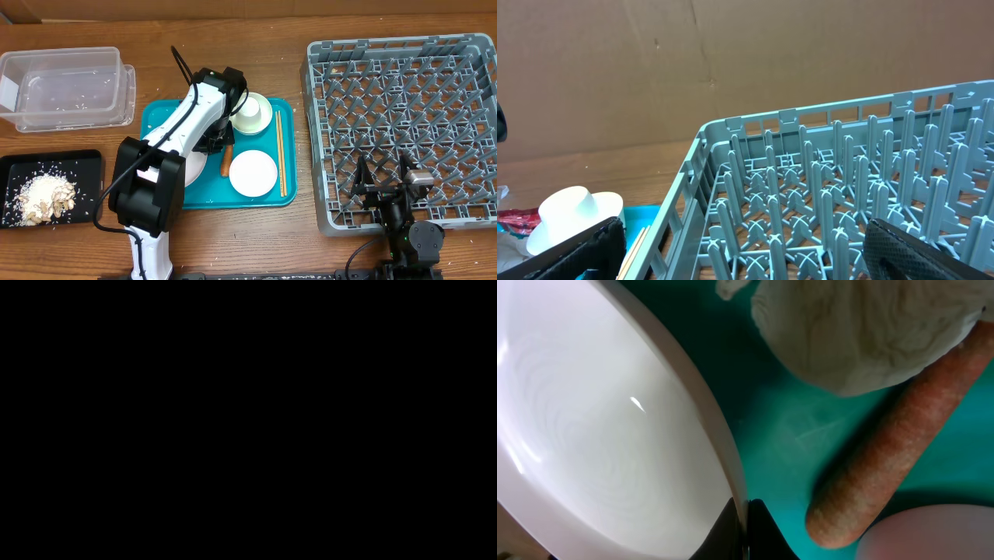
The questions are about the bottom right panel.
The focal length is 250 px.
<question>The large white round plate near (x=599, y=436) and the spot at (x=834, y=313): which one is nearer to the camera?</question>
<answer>the spot at (x=834, y=313)</answer>
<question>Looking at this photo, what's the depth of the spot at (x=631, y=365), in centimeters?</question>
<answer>approx. 10.2 centimeters</answer>
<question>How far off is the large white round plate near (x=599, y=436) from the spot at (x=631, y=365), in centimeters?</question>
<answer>approx. 4.9 centimeters</answer>
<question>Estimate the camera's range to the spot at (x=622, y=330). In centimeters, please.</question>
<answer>approx. 9.4 centimeters</answer>
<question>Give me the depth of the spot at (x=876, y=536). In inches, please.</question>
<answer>approx. 5.5 inches</answer>
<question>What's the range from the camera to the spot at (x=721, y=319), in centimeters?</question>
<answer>approx. 11.2 centimeters</answer>
